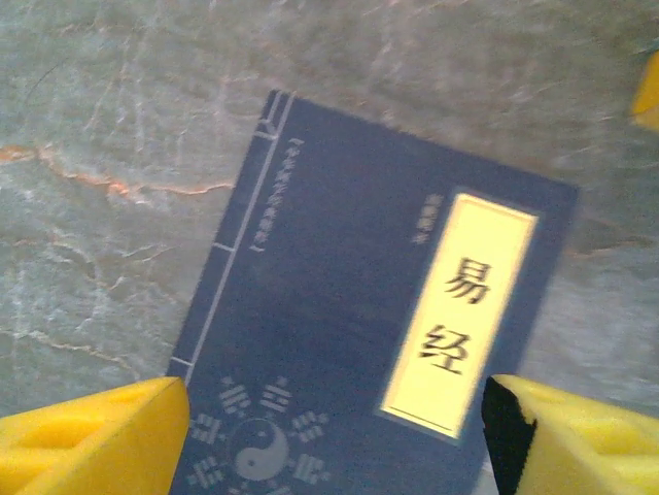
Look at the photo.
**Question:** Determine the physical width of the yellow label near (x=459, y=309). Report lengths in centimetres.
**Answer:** 3.4 cm

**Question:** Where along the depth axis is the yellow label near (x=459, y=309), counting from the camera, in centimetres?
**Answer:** 16.6 cm

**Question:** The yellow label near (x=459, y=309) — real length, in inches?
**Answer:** 3.8 in

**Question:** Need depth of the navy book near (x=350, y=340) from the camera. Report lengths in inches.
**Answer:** 6.6 in

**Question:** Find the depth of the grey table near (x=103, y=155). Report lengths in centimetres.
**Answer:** 17.6 cm

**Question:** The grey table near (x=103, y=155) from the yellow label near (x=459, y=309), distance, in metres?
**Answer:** 0.166 m

